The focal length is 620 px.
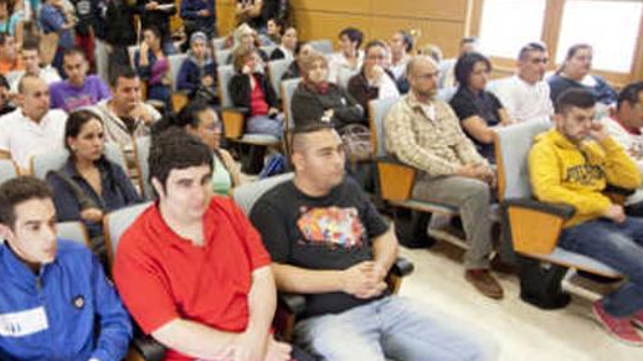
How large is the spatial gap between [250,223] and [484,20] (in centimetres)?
509

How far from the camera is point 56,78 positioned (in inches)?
197

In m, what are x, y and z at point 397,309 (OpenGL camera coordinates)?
(0.27, -0.47, -2.25)

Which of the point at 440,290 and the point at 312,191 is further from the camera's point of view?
the point at 440,290

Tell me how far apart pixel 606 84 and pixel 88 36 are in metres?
5.99

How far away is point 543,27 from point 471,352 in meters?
4.61

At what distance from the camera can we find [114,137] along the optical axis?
363 centimetres

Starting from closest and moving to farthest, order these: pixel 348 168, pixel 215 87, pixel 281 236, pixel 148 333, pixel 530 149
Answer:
pixel 148 333, pixel 281 236, pixel 530 149, pixel 348 168, pixel 215 87

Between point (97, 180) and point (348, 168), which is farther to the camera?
point (348, 168)

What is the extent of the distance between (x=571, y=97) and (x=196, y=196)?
217cm

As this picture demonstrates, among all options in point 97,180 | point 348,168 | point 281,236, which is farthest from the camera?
point 348,168

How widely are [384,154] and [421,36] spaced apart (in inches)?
135

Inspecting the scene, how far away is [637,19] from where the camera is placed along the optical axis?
5.38 m

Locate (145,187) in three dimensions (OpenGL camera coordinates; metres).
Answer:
(-0.88, -0.04, -3.05)

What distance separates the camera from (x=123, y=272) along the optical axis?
1.85m

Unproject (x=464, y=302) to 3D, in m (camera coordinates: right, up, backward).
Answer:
(0.78, -0.67, -3.43)

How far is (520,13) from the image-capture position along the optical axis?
6173 mm

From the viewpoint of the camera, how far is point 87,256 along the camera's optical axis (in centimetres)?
186

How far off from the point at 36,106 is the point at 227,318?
2.11 m

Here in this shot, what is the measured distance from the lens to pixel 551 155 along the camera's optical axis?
10.7 ft

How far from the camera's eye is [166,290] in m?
1.84

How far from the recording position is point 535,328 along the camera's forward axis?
3.20 m

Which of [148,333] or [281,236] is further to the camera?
[281,236]
